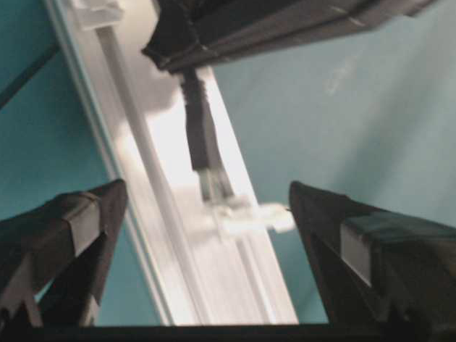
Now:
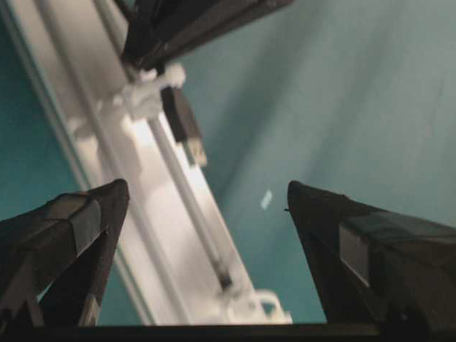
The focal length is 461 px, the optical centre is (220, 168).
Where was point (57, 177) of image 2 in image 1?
[128, 296]
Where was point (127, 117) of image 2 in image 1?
[214, 241]
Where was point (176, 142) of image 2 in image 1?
moved
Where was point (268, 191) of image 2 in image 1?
hidden
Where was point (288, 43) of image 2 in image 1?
[394, 125]
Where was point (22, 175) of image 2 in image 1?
hidden
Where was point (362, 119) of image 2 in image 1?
out of view
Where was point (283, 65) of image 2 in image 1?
[386, 153]
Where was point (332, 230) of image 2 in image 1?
on the gripper
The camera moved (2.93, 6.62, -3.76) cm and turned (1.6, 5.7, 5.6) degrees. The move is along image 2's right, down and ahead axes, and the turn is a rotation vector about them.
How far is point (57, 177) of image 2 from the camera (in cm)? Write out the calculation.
Match in image 1: (128, 296)
Lens distortion: small
Without the rotation = (128, 296) rotated by (-1.6, -5.7, -5.6) degrees = (92, 324)
Parallax in y = 324 - 177 = 147 px
Pixels from centre = 324 - 168 = 156 px
Depth = (focal length · move down - pixels from centre · move ahead) / parallax = (461 · 6.62 - 156 · (-3.76)) / 147 = (3051.82 - (-586.56)) / 147 = 3638.38 / 147 = 24.8 cm
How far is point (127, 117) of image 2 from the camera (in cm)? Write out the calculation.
Match in image 1: (214, 241)
Lens distortion: small
Without the rotation = (214, 241) rotated by (-1.6, -5.7, -5.6) degrees = (176, 257)
Parallax in y = 257 - 117 = 140 px
Pixels from centre = 257 - 168 = 89 px
Depth = (focal length · move down - pixels from centre · move ahead) / parallax = (461 · 6.62 - 89 · (-3.76)) / 140 = (3051.82 - (-334.64)) / 140 = 3386.46 / 140 = 24.2 cm
